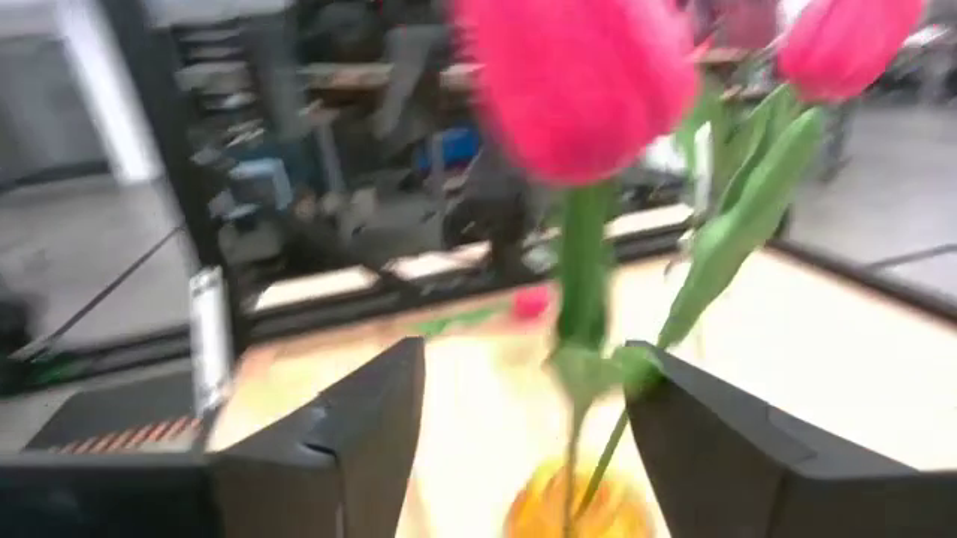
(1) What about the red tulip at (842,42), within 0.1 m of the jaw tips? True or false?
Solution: false
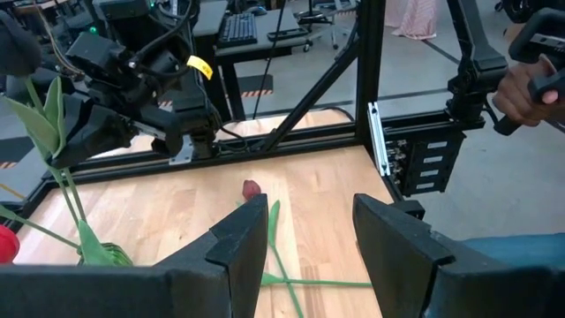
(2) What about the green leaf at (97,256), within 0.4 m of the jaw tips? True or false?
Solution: true
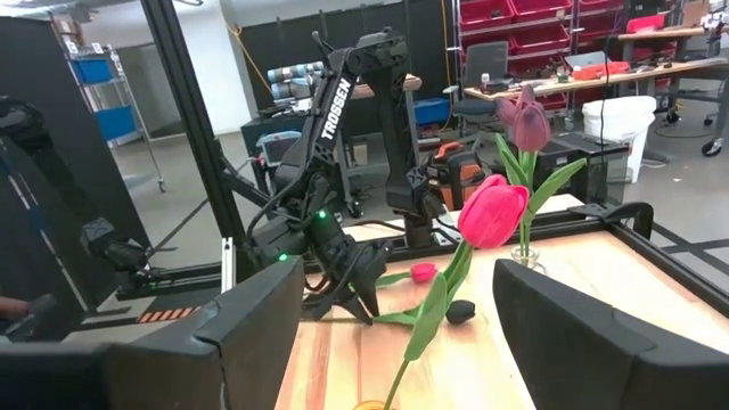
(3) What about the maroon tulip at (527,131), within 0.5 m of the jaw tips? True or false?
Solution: true
